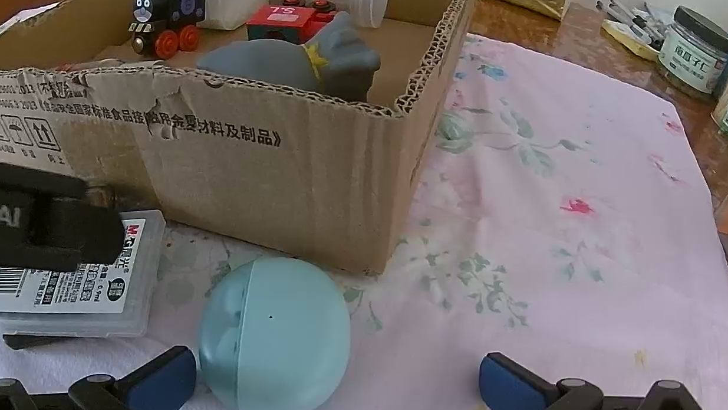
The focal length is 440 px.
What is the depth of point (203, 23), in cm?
27.3
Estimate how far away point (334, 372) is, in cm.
13.3
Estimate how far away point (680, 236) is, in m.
0.192
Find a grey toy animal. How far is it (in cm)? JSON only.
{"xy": [335, 62], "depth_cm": 17.3}
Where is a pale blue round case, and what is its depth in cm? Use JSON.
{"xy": [276, 322], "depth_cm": 13.8}
